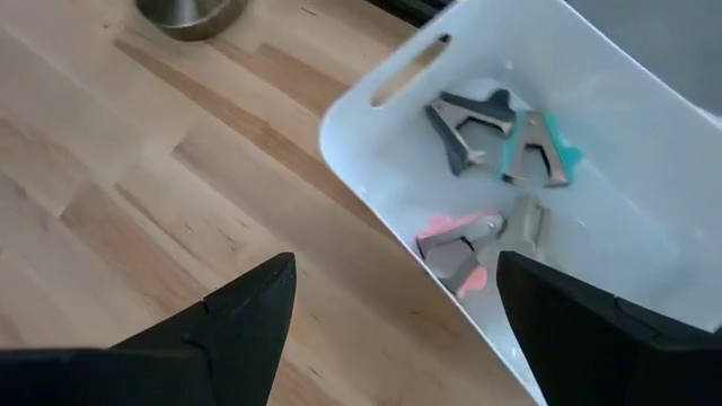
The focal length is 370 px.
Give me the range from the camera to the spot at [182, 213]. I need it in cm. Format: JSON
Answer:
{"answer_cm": 26.6}
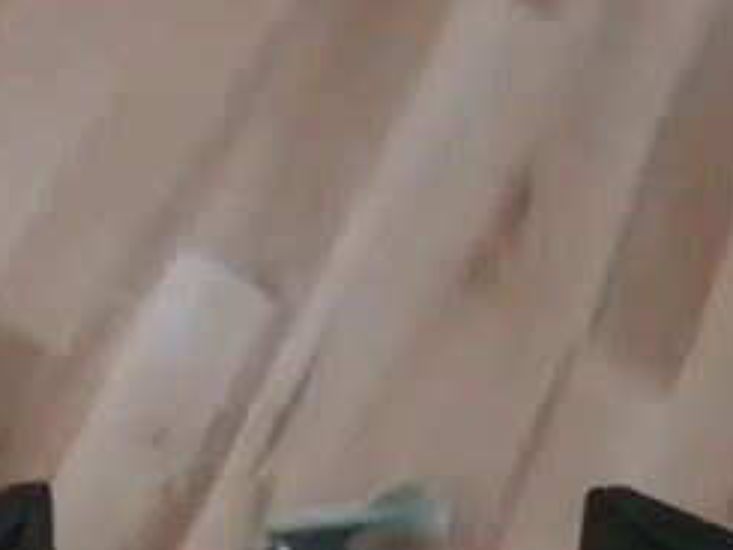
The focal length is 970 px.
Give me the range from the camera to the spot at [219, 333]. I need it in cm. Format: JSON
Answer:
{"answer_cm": 30.2}
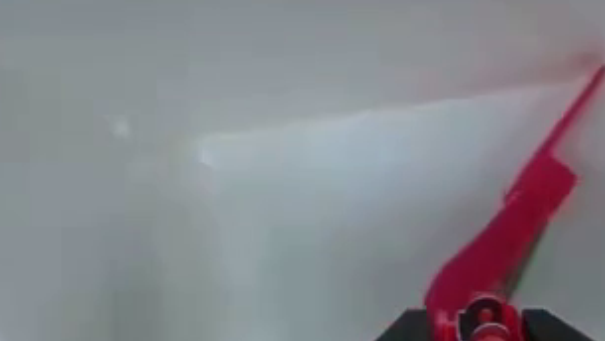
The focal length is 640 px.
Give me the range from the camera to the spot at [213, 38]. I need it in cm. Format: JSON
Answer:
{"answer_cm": 12.4}
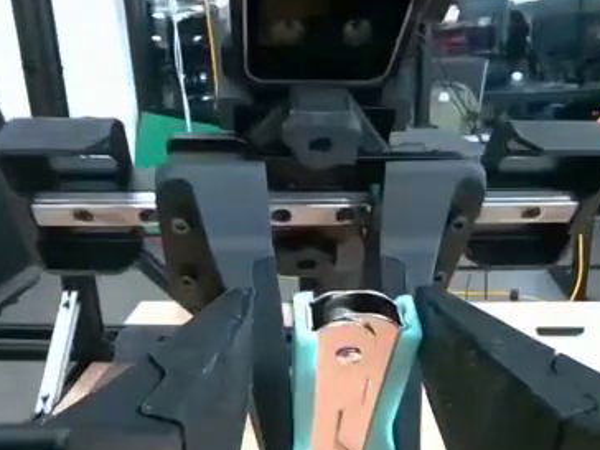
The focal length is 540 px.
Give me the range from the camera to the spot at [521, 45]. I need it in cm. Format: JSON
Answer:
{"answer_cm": 344.2}
